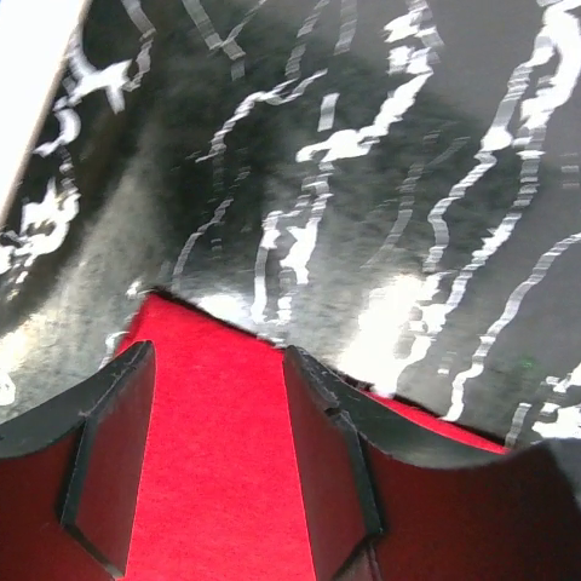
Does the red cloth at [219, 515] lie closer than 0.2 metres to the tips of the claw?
yes

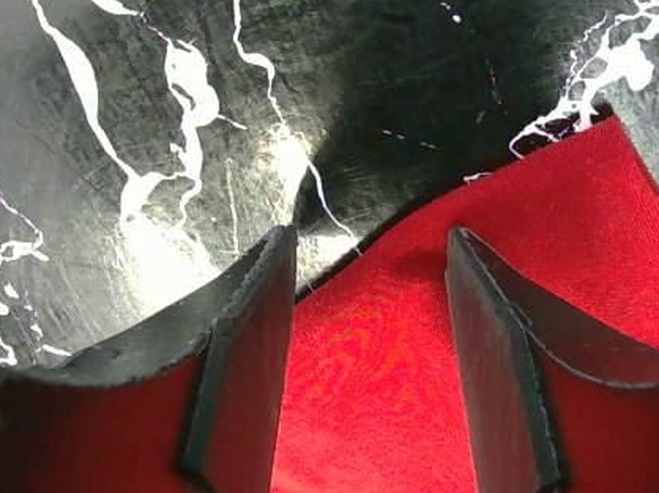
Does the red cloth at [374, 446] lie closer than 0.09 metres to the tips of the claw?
yes

